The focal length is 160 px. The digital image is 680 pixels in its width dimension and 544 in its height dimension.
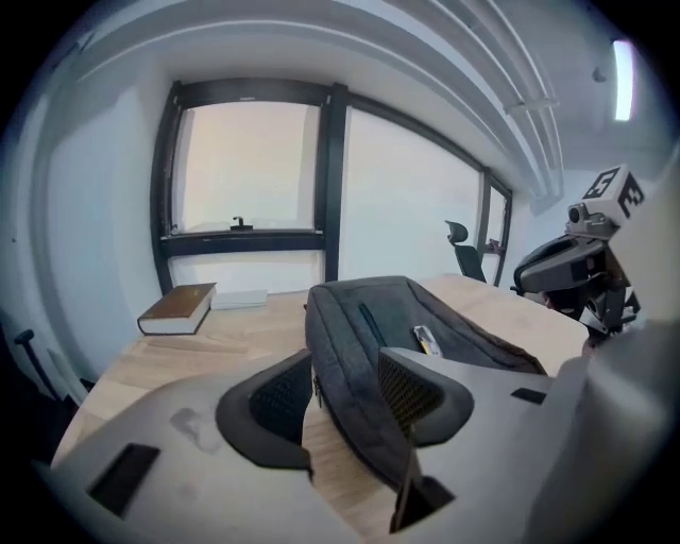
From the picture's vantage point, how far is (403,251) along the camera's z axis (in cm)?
105.5

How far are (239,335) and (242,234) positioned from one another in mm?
567

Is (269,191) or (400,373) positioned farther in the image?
(269,191)

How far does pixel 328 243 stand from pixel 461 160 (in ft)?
4.725

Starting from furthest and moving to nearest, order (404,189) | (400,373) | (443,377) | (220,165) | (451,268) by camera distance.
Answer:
(451,268), (404,189), (220,165), (400,373), (443,377)

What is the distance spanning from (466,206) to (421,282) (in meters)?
1.148

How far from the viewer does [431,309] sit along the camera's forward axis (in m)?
0.337

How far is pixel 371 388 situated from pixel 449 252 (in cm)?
142.3

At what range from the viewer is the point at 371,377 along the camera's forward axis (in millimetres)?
169

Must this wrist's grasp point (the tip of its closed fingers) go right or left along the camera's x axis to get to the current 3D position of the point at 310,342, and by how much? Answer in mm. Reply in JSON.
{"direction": "left", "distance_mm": 56}

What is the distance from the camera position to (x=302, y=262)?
846 millimetres

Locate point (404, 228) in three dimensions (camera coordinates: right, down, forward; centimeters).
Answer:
(40.8, -29.0, 101.7)

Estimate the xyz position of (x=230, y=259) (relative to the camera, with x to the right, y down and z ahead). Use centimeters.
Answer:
(-56.5, -6.3, 70.5)

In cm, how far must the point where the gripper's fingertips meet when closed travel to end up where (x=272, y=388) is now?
6.5

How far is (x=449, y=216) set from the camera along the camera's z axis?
3.762ft

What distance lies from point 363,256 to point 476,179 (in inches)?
58.07

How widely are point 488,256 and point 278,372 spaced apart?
231.6cm

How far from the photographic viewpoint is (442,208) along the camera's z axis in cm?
109.9

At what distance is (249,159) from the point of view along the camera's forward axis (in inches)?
24.88

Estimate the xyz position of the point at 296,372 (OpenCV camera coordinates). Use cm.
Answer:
(-2.4, 5.2, 7.4)

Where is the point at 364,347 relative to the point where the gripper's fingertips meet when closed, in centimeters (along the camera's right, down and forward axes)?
(2.2, 4.9, 9.5)

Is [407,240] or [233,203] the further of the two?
[407,240]

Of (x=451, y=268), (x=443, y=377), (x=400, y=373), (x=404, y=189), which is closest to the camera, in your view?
(x=443, y=377)

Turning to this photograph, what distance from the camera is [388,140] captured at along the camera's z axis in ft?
2.714

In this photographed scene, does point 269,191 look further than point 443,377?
Yes

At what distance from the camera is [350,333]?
0.222 meters

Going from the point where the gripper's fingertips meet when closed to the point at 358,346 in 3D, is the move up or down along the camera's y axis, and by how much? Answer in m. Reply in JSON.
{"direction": "down", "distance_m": 0.047}
